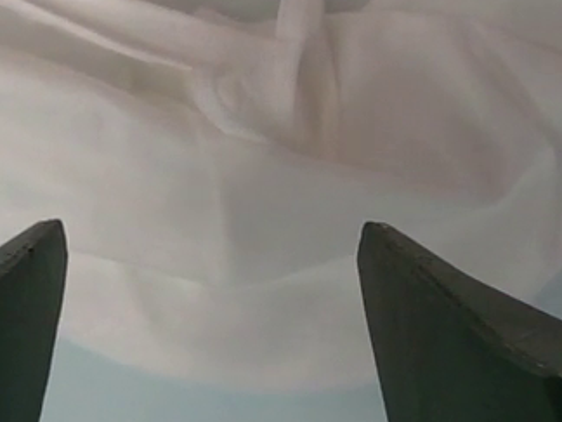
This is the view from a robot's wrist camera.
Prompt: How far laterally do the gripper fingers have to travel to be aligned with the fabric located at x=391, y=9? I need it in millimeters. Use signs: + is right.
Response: +59

